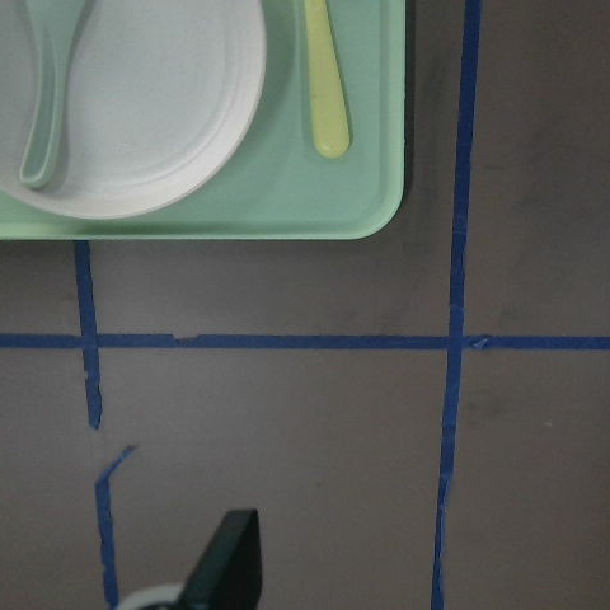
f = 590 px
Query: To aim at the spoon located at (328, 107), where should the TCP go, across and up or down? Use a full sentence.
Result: The planar move that aligns the end effector with the spoon located at (328, 107) is 5.2 cm to the left and 15.8 cm up.
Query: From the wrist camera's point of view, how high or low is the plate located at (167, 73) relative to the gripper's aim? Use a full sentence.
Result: In the gripper's frame, the plate located at (167, 73) sits relative to its pointing line, up or down, at 17.6 cm up.
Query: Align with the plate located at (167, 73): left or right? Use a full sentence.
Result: To reach the plate located at (167, 73), the hand has to go left.
